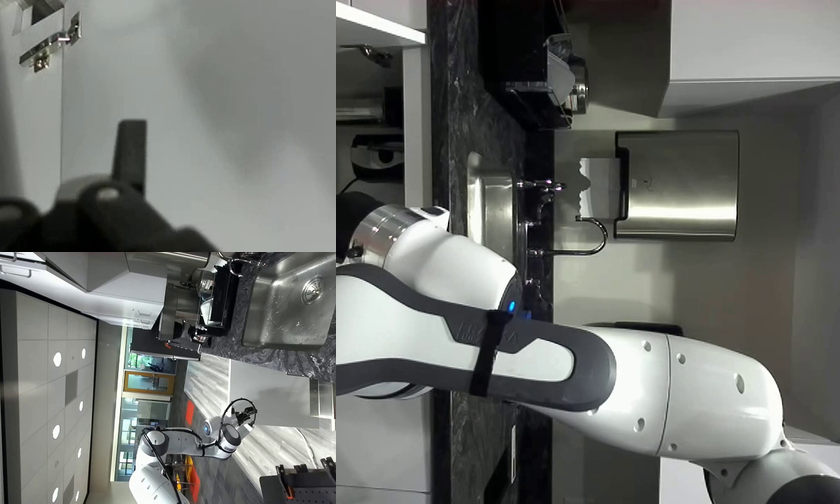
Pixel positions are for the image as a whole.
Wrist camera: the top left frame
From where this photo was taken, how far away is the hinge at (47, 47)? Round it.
0.81m
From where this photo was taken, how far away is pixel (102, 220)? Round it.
0.11m
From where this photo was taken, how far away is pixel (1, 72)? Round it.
0.86m
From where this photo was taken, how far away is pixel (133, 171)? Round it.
0.13m
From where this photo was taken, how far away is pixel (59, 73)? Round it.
0.74m
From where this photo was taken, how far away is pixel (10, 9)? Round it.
0.98m
